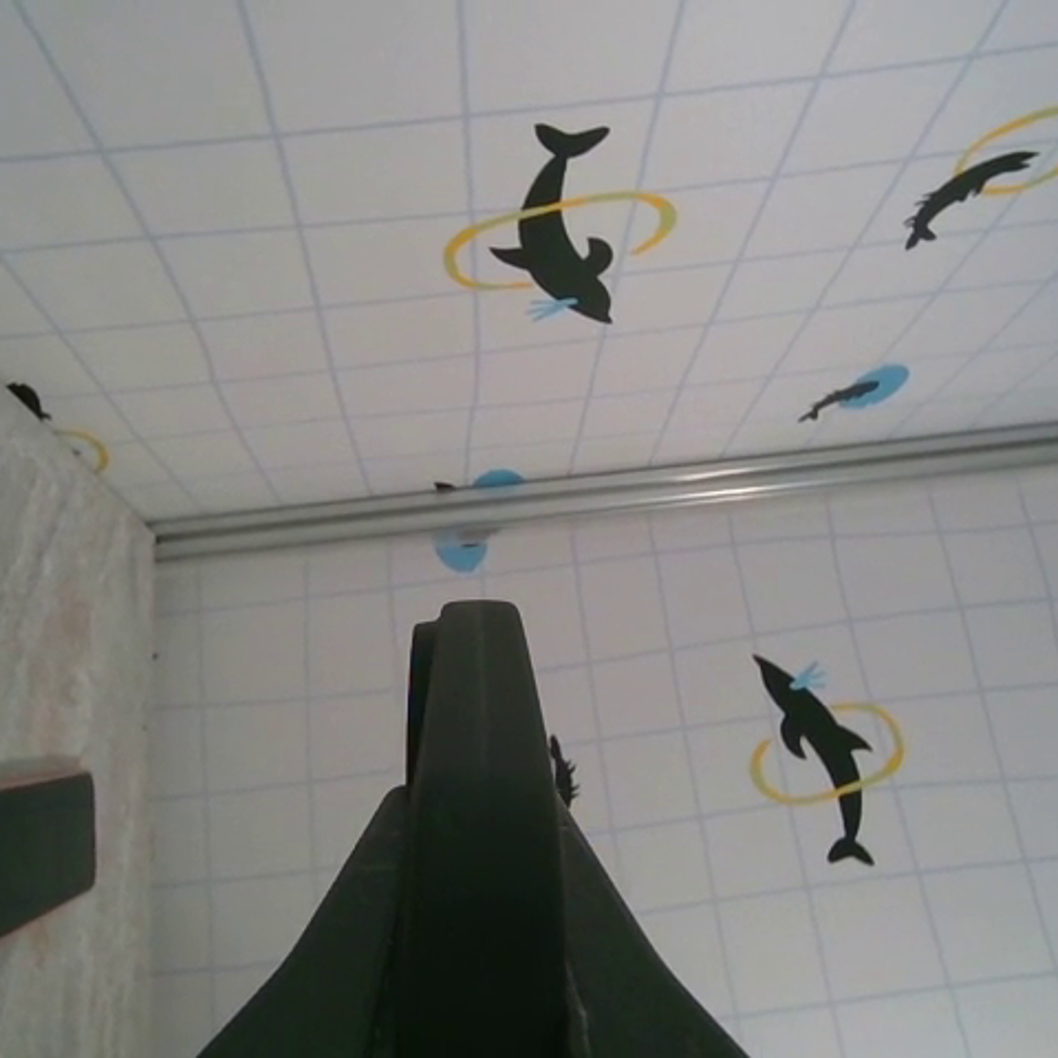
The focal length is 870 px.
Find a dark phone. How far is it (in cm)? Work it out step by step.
Position in the image: (23, 838)
Endpoints: (20, 779), (20, 926)
Apparent size = 926 - 779 = 147 px
True size: about 7.2 cm
Distance from the camera = focal length * true size / apparent size = 870 * 7.2 / 147 = 42.6 cm
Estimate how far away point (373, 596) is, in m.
0.793
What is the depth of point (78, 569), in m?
0.579
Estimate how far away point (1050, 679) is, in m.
0.760
